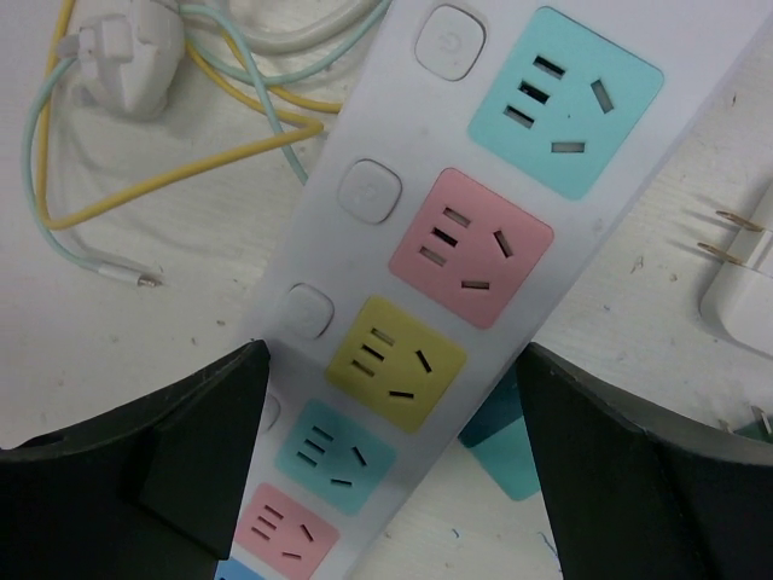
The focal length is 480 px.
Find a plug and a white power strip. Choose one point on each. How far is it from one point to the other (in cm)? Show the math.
Plug: at (743, 291), depth ≈ 16.8 cm
White power strip: at (364, 195), depth ≈ 12.9 cm
Offset across the image ≈ 13.5 cm
Depth offset = 16.8 - 12.9 = 3.9 cm
Distance = √(offset across the image² + depth offset²) = √(13.5² + 3.9²) = 14.1 cm
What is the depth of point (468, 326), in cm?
13.3
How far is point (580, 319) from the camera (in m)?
0.188
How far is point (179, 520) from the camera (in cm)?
8.9
